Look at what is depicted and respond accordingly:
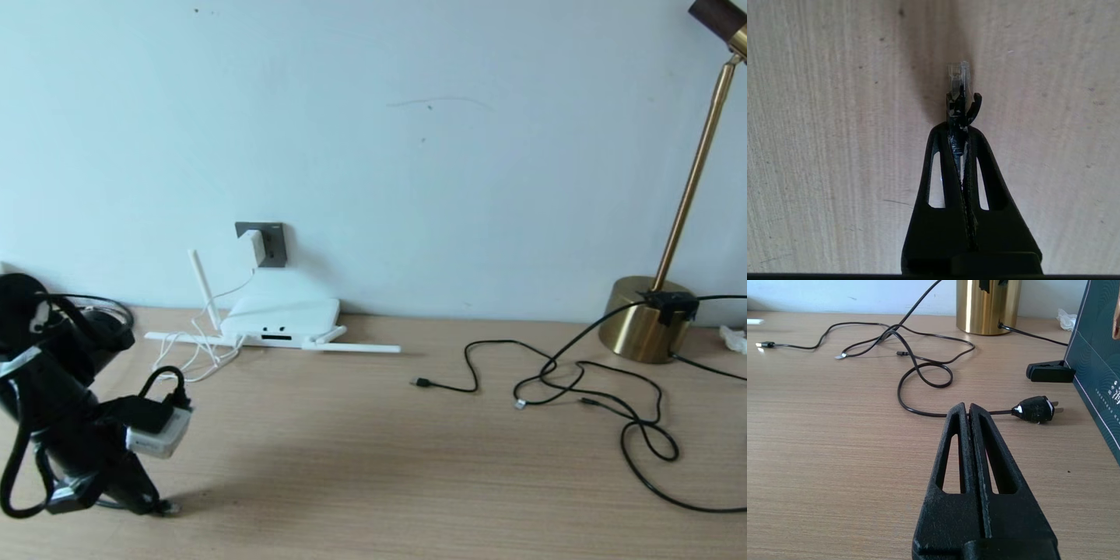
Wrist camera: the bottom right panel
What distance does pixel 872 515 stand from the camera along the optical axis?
0.700 ft

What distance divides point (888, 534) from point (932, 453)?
0.089 m

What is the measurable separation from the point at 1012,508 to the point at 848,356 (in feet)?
1.350

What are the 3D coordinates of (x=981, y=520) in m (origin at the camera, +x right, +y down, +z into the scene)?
(0.014, 0.028, 0.073)

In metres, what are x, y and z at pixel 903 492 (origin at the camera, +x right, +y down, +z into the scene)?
(-0.026, 0.062, 0.230)

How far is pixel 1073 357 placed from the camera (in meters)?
0.358

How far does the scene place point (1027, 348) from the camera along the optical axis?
44.5cm

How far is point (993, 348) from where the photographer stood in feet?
1.460

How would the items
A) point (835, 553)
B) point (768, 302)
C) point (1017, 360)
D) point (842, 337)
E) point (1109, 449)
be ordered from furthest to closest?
point (768, 302) > point (842, 337) > point (1017, 360) > point (1109, 449) > point (835, 553)

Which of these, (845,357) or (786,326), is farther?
(786,326)

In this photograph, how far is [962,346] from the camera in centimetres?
45.6

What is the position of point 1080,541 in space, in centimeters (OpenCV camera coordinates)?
(11.1, 9.2, 19.3)

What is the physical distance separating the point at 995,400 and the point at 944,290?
0.337 metres

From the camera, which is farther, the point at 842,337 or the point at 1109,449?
the point at 842,337

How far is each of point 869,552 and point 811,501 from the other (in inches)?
2.82

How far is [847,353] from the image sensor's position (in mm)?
442

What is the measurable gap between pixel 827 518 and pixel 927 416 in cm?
14.9

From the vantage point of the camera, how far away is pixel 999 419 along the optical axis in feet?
0.999

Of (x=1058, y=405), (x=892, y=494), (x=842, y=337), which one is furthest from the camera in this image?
(x=842, y=337)

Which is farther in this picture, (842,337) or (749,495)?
(842,337)

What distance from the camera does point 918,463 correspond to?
0.254 meters

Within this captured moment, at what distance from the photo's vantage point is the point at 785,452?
0.272 metres

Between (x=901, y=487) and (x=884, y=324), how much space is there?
0.402 meters
